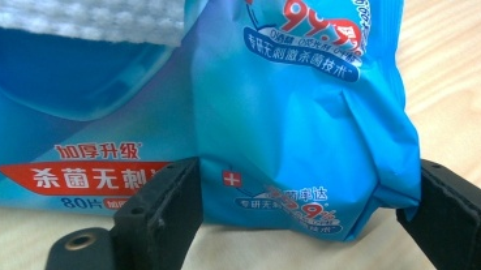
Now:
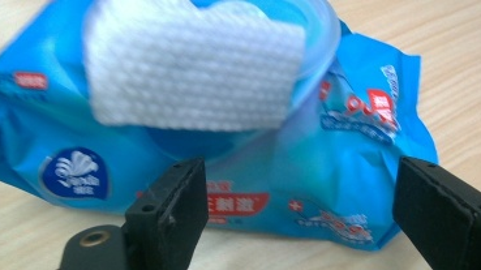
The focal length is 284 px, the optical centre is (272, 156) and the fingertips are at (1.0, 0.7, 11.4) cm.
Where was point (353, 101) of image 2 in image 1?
[294, 5]
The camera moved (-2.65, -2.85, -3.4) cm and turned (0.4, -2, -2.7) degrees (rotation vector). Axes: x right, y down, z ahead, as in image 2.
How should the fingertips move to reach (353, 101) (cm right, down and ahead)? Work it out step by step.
In image 1: (294, 5)
Lens distortion: small
Corrected for the turn = (294, 5) rotated by (-0.4, 2, 2.7) degrees = (311, 8)
Disparity in y = 8 − 101 = -93 px
Pixels from centre = 8 − 156 = -148 px
Depth = (focal length × move down − pixels from centre × move ahead) ÷ disparity = (284 × (-2.85) − (-148) × (-3.4)) ÷ (-93) = (-809.4 − 503.2) ÷ (-93) = -1312.6 ÷ (-93) = 14.1 cm
Right of the camera = (x − centre x) × depth ÷ focal length = (353 − 272) × 14.1 ÷ 284 = 4.0 cm
Down from the camera = (y − centre y) × depth ÷ focal length = (101 − 156) × 14.1 ÷ 284 = -2.7 cm
From the fingertips = (right, down, depth) − fingertips = (4.0, -2.7, 14.1) − (1.0, 0.7, 11.4) = (3.0, -3.4, 2.7) cm
Between the fingers? no
